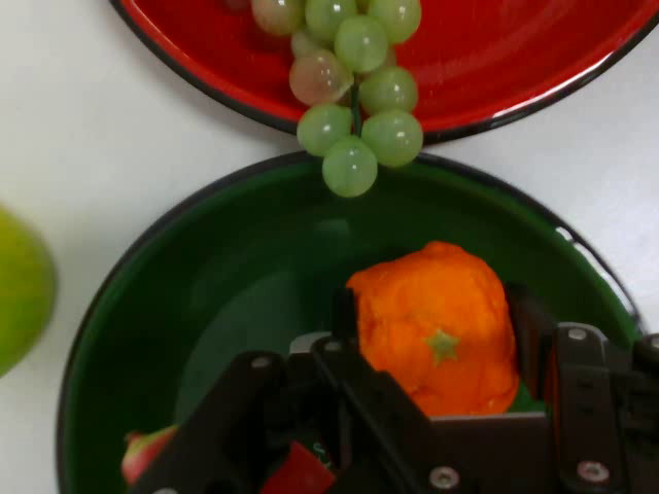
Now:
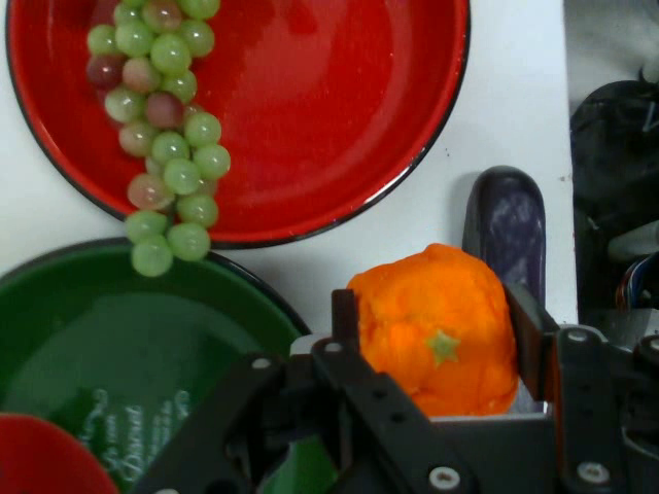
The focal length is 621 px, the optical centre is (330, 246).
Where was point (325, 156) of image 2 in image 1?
out of view
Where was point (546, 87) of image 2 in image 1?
out of view
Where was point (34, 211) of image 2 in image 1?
[149, 148]
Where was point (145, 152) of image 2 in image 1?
[293, 25]
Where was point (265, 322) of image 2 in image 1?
[507, 238]
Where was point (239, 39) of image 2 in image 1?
out of view
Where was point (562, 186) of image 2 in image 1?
out of view
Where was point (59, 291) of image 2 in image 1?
[211, 246]
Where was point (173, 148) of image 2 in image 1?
[336, 7]
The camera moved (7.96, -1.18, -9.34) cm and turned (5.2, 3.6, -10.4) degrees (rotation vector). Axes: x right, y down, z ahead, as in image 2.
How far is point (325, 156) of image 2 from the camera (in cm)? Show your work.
Same point in image 1: out of view, so can't triangulate
Depth ≈ 34.2 cm
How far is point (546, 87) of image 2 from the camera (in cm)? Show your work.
Same point in image 1: out of view, so can't triangulate
Depth ≈ 35.1 cm
